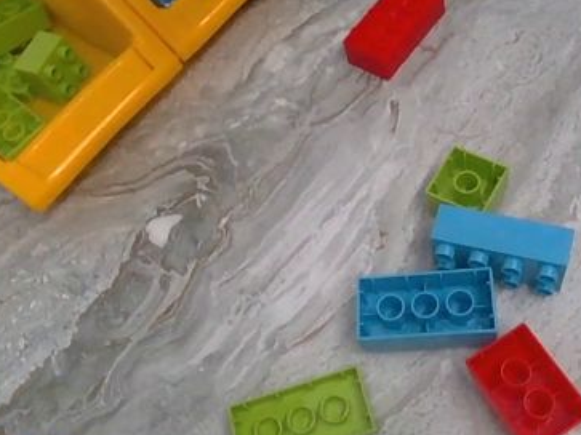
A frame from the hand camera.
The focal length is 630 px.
Prompt: Work out whether point [384, 338] or point [29, 74] is the more distant one.
Response: point [29, 74]

Prompt: How far is point [96, 191] located from point [116, 434] (m)?
Response: 0.15 m

Prompt: What's the camera's distance to point [452, 59] (m)?
Response: 0.37 m

Prompt: So how far away from us is point [96, 191] in this picture (m)?
Response: 0.40 m

Prompt: Depth to point [173, 216], please. Use m.
Response: 0.37 m

Prompt: Say the depth of point [55, 418]. Use m.
Response: 0.33 m

Prompt: Tell me how far into the scene point [116, 434] sits, measured from the camera. Use m.
Response: 0.32 m

